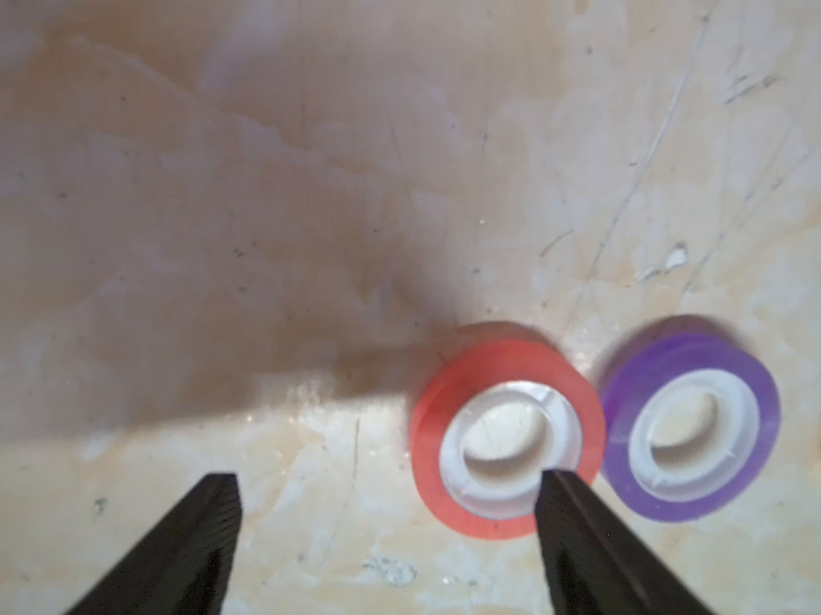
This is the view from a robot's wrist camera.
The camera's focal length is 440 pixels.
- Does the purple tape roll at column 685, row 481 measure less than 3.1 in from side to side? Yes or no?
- yes
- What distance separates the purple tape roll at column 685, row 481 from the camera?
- 13.1 cm
